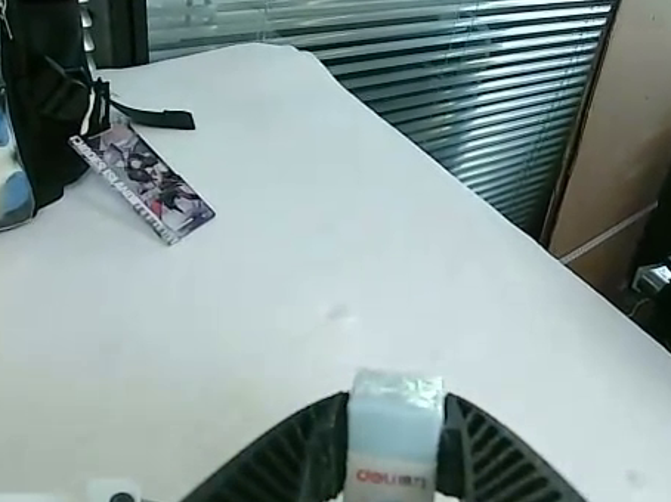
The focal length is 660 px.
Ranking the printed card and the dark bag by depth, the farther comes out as the printed card.
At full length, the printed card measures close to 101 millimeters.
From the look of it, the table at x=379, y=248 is 553 millimeters from the camera.
